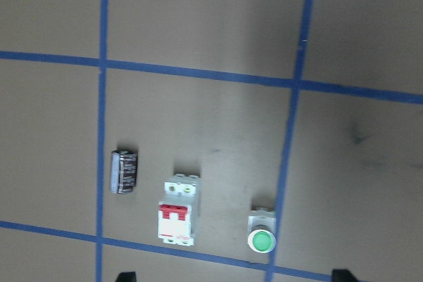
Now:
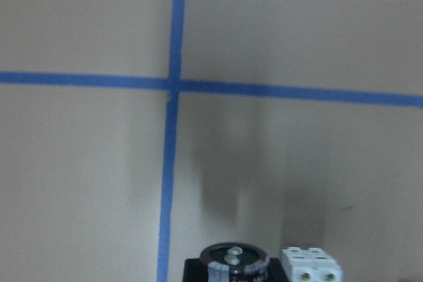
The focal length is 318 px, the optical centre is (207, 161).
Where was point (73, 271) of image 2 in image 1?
[27, 170]
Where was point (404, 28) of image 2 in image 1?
[216, 36]
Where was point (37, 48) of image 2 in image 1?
[5, 38]
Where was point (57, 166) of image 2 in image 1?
[17, 109]
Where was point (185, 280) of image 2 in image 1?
on the gripper
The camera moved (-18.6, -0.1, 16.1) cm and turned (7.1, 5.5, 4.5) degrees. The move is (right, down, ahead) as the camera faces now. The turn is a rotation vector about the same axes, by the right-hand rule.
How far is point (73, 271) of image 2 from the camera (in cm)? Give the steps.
In image 1: (27, 170)
Lens distortion: small
Corrected for the turn = (27, 170) rotated by (-7.1, -5.5, -4.5) degrees = (-16, 228)
Shift in x = -16 - 73 = -89 px
Pixels from centre = -16 - 207 = -223 px
Depth = (focal length * move right - pixels from centre * move ahead) / shift = (318 * (-18.6) - (-223) * 16.1) / (-89) = (-5914.8 - (-3590.3)) / (-89) = -2324.5 / (-89) = 26.1 cm
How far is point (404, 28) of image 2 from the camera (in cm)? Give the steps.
In image 1: (216, 36)
Lens distortion: small
Corrected for the turn = (216, 36) rotated by (-7.1, -5.5, -4.5) degrees = (178, 80)
Shift in x = 178 - 404 = -226 px
Pixels from centre = 178 - 207 = -29 px
Depth = (focal length * move right - pixels from centre * move ahead) / shift = (318 * (-18.6) - (-29) * 16.1) / (-226) = (-5914.8 - (-466.9)) / (-226) = -5447.9 / (-226) = 24.1 cm
